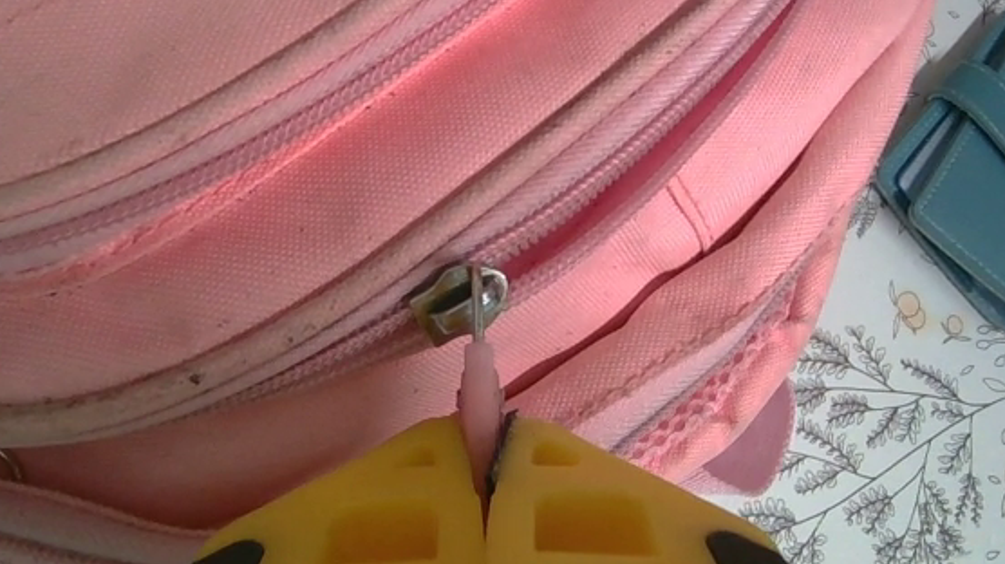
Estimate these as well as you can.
the metal slider - width (mm) = 14
the teal book or the metal slider farther away = teal book
camera-to-backpack distance (mm) = 105
